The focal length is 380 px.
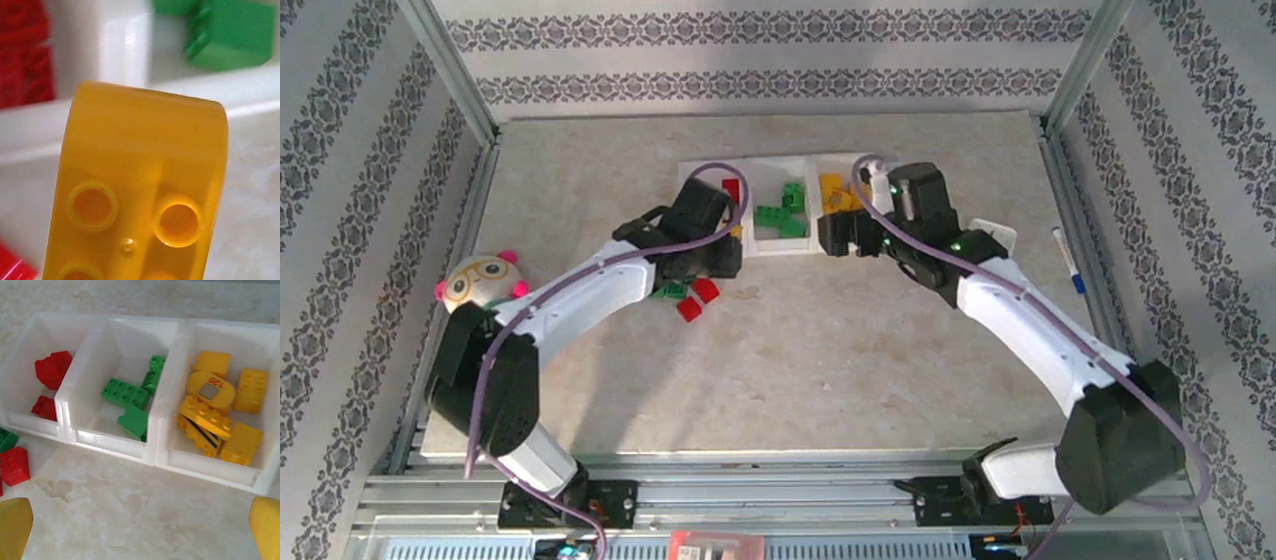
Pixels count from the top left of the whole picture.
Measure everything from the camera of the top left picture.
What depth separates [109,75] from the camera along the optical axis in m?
0.16

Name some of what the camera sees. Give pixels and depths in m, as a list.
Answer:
- yellow rounded lego (134,223): 0.071 m
- containers (34,129): 0.173 m

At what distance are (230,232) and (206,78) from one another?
0.314ft

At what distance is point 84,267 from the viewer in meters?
0.07

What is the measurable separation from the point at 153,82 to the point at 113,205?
0.17m

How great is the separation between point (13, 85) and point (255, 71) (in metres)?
0.12

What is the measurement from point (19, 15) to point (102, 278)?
16.4cm

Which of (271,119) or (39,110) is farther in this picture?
(271,119)

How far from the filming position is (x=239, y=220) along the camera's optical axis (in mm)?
234

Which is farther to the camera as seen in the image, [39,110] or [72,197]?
[39,110]

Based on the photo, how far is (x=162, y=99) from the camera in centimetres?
7.7

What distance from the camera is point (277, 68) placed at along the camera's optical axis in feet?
0.68

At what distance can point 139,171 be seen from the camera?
2.80 inches

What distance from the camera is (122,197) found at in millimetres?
71

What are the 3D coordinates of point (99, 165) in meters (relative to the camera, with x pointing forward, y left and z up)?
(0.071, 0.008, -0.005)

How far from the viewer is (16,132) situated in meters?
0.17

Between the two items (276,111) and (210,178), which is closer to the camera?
(210,178)

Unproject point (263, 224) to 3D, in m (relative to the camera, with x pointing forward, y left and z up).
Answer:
(0.237, -0.076, -0.053)
